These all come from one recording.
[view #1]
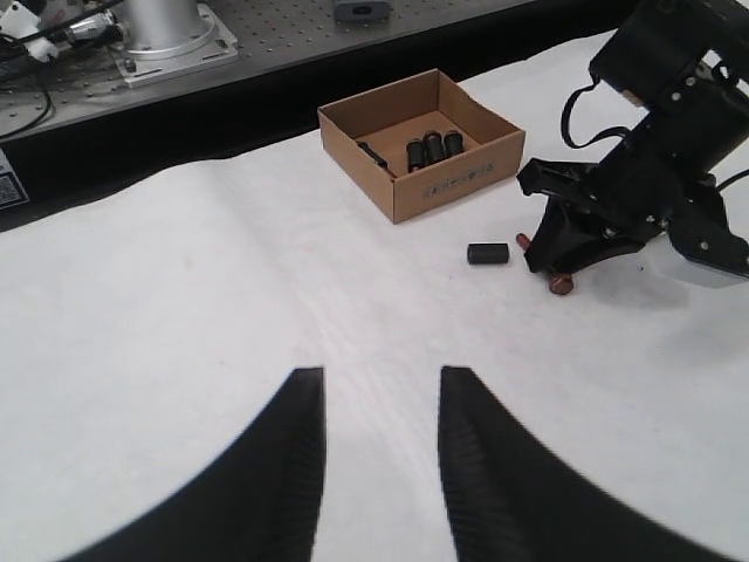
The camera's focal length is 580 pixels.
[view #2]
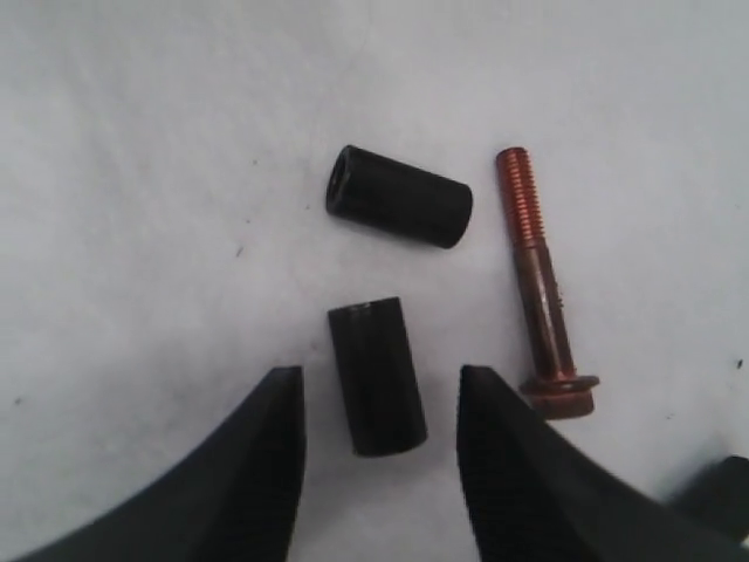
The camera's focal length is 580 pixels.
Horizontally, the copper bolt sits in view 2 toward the right.
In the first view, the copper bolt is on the right.
